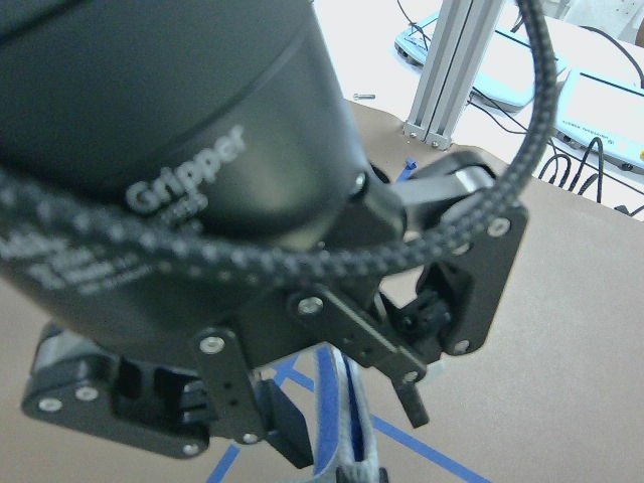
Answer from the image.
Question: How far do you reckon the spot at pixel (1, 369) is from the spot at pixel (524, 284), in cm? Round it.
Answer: It's about 54 centimetres.

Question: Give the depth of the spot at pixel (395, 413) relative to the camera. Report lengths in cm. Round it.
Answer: Around 43 centimetres.

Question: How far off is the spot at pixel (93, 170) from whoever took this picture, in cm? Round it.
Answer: 7 centimetres.

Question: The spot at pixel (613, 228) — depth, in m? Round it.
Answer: Roughly 0.59 metres from the viewpoint.

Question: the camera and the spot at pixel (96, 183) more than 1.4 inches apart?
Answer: Yes.

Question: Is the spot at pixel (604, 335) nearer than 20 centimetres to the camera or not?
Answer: No.

